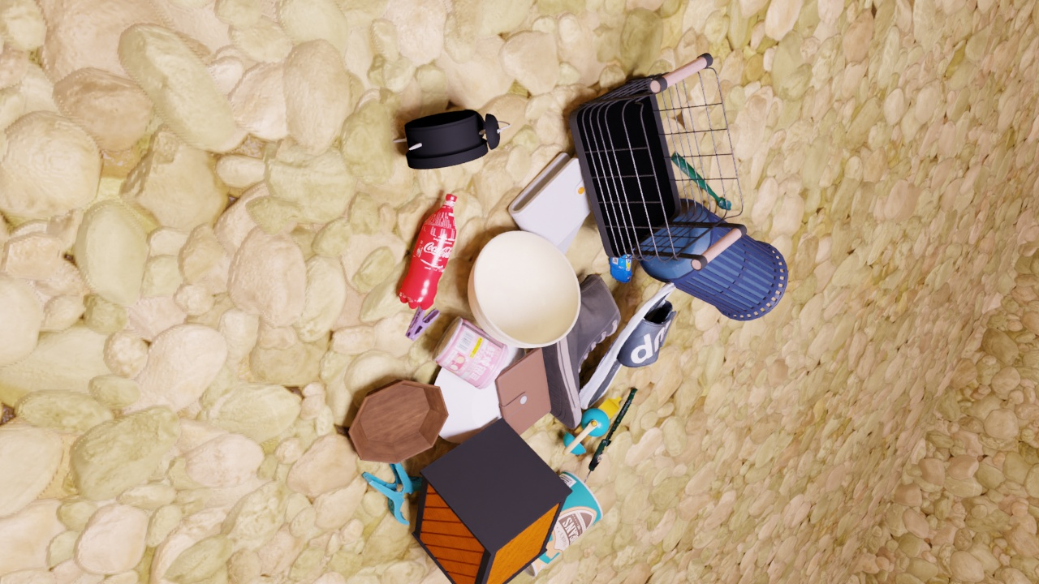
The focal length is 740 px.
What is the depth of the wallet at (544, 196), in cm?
98.4
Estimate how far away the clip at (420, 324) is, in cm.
92.8
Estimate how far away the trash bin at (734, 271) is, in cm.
116.3
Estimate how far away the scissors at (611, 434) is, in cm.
121.6
